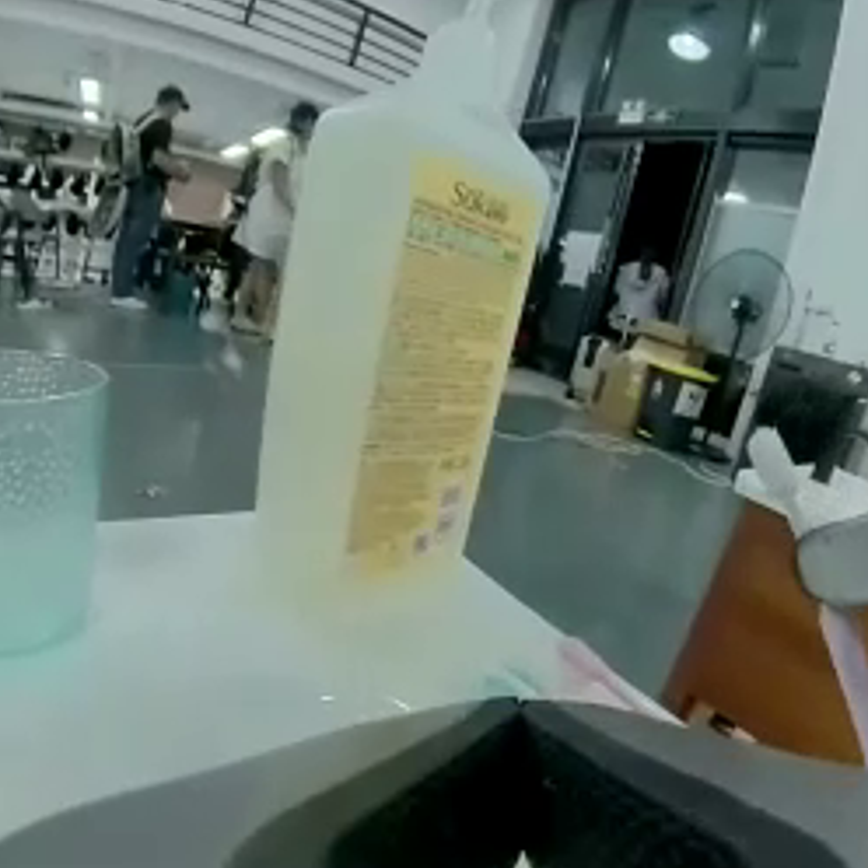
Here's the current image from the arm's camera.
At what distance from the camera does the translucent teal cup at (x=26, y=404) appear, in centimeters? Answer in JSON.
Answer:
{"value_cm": 12}
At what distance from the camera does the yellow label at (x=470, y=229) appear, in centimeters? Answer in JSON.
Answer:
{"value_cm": 20}
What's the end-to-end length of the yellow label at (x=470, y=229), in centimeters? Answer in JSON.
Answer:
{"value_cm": 17}
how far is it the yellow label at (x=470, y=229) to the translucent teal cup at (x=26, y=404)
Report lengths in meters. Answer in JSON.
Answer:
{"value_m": 0.17}
